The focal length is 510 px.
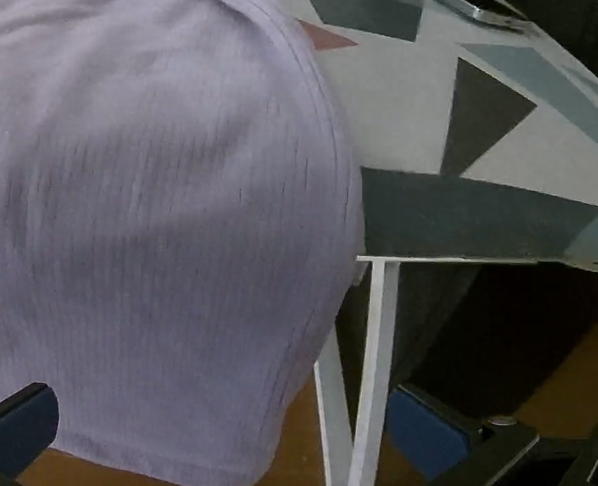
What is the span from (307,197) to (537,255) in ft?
0.311

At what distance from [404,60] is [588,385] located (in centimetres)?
94.9

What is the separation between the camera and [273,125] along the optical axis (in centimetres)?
16.7

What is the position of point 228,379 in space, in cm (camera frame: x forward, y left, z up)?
(16.6, 2.2, -4.4)

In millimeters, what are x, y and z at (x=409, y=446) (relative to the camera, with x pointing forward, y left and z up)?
(117, -27, -47)

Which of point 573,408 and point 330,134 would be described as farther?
point 573,408

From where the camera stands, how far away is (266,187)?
157mm

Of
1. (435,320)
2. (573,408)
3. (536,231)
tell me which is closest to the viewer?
(536,231)

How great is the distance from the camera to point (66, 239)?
14.5cm

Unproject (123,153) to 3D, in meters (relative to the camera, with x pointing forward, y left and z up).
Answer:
(0.151, 0.052, 0.028)

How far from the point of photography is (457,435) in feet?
0.319

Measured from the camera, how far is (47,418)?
0.109m

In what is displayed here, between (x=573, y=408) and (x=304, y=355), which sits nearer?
(x=304, y=355)

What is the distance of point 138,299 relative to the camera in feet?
0.505

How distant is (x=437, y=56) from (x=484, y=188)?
13.5cm

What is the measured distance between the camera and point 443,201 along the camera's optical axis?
0.617 feet

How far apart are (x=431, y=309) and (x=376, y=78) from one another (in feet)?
1.739

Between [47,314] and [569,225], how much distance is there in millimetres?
198

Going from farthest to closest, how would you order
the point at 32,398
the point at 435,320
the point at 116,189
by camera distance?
the point at 435,320 → the point at 116,189 → the point at 32,398

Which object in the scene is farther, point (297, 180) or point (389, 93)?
point (389, 93)

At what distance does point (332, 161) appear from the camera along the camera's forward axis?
0.164 meters

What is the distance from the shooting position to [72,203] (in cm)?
14.6

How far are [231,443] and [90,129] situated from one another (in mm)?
115
